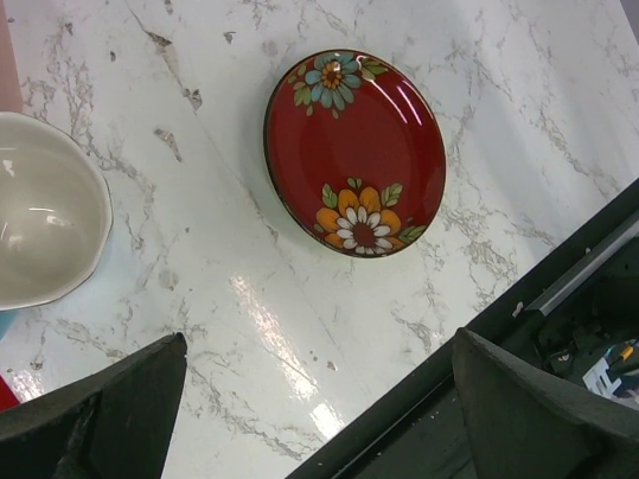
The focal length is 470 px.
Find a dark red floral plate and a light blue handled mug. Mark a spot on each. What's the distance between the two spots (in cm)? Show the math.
Dark red floral plate: at (352, 135), depth ~ 36.4 cm
Light blue handled mug: at (25, 214), depth ~ 28.4 cm
Offset in the image plane ~ 21.9 cm
Depth offset = 36.4 - 28.4 = 8.0 cm
Total distance = sqrt(offset in the image plane**2 + depth offset**2) = sqrt(21.9**2 + 8.0**2) = 23.3 cm
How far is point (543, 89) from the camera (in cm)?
47.1
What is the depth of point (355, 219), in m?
0.359
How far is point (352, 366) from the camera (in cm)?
36.9
